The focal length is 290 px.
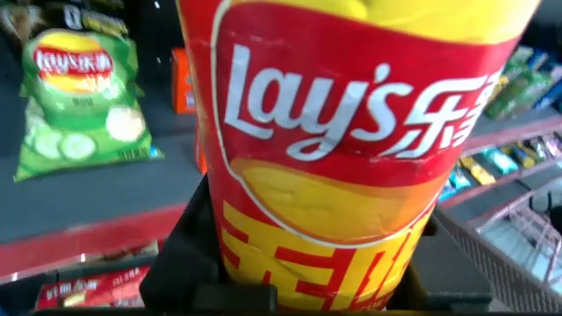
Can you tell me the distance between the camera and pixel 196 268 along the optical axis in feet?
0.243

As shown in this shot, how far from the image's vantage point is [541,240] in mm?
1568

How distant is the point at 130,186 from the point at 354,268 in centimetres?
37.4

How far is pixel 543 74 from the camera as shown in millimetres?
729

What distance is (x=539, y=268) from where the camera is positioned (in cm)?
159.1

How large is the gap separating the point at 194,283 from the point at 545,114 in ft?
3.964

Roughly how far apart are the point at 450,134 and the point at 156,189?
1.267 ft

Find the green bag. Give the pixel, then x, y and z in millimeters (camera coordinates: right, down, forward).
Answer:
(79,96), at (-221, -66, 329)

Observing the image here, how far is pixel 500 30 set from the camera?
42mm

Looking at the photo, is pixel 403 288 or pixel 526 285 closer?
pixel 403 288

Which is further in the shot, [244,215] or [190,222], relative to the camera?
[190,222]

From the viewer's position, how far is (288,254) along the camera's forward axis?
6.3 cm

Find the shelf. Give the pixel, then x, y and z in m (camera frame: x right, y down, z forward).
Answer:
(88, 197), at (-0.225, 0.051, 0.351)

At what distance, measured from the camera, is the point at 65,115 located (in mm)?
326

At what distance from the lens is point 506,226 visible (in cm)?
175.4

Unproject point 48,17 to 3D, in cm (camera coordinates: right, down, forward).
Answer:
(-24.8, -15.2, 32.2)

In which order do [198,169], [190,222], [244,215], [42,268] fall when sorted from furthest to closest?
1. [198,169]
2. [42,268]
3. [190,222]
4. [244,215]

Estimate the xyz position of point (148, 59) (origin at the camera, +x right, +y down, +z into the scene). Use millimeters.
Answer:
(-220, -168, 507)

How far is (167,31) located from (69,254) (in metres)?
0.358
